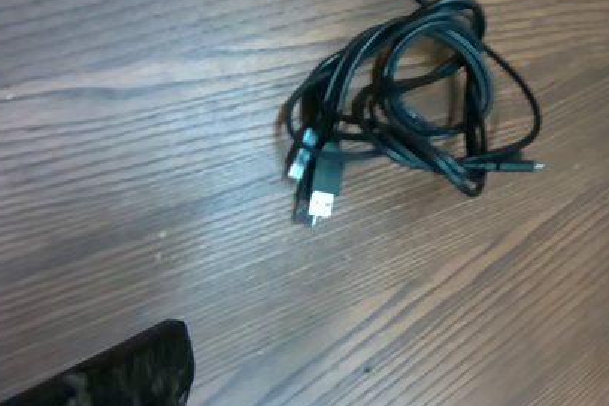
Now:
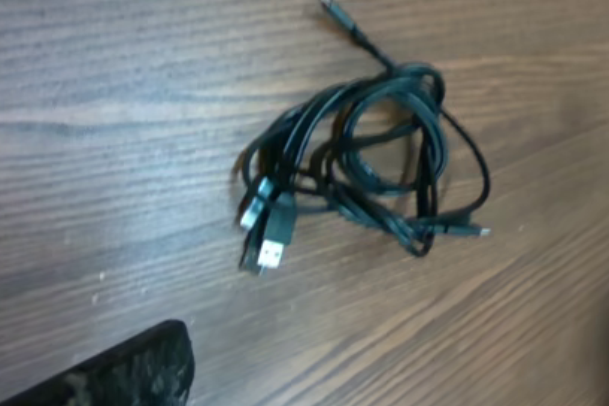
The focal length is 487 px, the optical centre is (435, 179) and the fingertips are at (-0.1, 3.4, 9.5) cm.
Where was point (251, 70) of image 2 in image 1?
[285, 20]
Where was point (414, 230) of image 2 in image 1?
[464, 169]
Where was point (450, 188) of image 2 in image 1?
[498, 129]
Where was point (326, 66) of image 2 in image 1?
[360, 9]
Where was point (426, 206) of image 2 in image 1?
[475, 147]
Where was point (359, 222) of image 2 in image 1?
[409, 164]
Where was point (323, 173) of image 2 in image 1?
[366, 119]
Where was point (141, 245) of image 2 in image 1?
[195, 203]
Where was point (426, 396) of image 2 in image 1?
[489, 340]
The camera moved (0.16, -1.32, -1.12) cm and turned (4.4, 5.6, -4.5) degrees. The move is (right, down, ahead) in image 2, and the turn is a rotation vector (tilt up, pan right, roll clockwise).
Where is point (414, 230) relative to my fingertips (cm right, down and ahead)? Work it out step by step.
Same point in image 1: (464, 169)
Lens distortion: small
Without the rotation = (464, 169) rotated by (-4.4, -5.6, 4.5) degrees = (416, 207)
Parallax in y = 207 - 230 = -23 px
Pixels from centre = 207 - 179 = 28 px
Depth = (focal length · move down - pixels from centre · move ahead) / parallax = (487 · (-1.32) - 28 · (-1.12)) / (-23) = (-642.84 - (-31.36)) / (-23) = -611.48 / (-23) = 26.6 cm
Right of the camera = (x - centre x) · depth / focal length = (414 - 435) · 26.6 / 487 = -1.1 cm
Down from the camera = (y - centre y) · depth / focal length = (230 - 179) · 26.6 / 487 = 2.8 cm
From the fingertips = (right, down, depth) - fingertips = (-1.1, 2.8, 26.6) - (-0.1, 3.4, 9.5) = (-1.0, -0.6, 17.1) cm
Would closing now pinch that exact spot? no
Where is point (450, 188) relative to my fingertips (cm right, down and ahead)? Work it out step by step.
Same point in image 1: (498, 129)
Lens distortion: small
Without the rotation = (498, 129) rotated by (-4.4, -5.6, 4.5) degrees = (452, 170)
Parallax in y = 170 - 188 = -18 px
Pixels from centre = 170 - 179 = -9 px
Depth = (focal length · move down - pixels from centre · move ahead) / parallax = (487 · (-1.32) - (-9) · (-1.12)) / (-18) = (-642.84 - 10.08) / (-18) = -652.92 / (-18) = 36.3 cm
Right of the camera = (x - centre x) · depth / focal length = (450 - 435) · 36.3 / 487 = 1.1 cm
Down from the camera = (y - centre y) · depth / focal length = (188 - 179) · 36.3 / 487 = 0.7 cm
From the fingertips = (right, down, depth) - fingertips = (1.1, 0.7, 36.3) - (-0.1, 3.4, 9.5) = (1.2, -2.7, 26.8) cm
Would closing now pinch that exact spot? no
